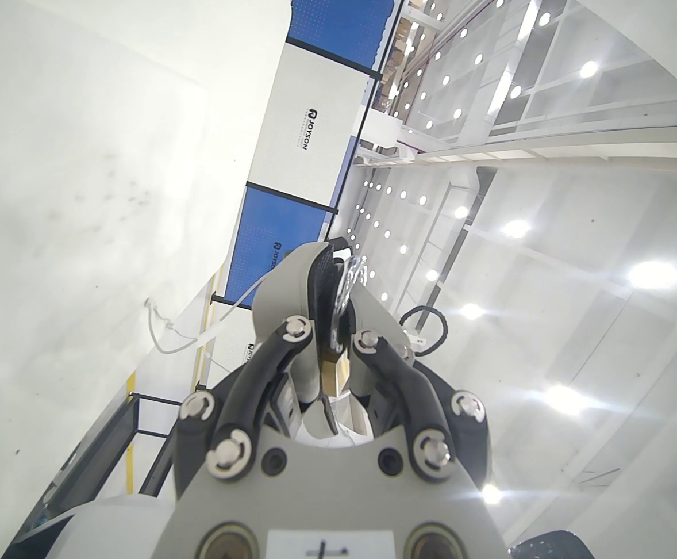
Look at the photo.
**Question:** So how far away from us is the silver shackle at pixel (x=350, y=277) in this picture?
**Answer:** 0.12 m.

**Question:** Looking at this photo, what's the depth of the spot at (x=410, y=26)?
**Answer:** 6.24 m.

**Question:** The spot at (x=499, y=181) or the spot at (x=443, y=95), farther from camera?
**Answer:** The spot at (x=443, y=95).

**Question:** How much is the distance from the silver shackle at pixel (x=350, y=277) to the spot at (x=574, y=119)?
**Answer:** 5.62 m.

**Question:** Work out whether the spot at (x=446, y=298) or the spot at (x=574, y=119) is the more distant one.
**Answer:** The spot at (x=446, y=298).

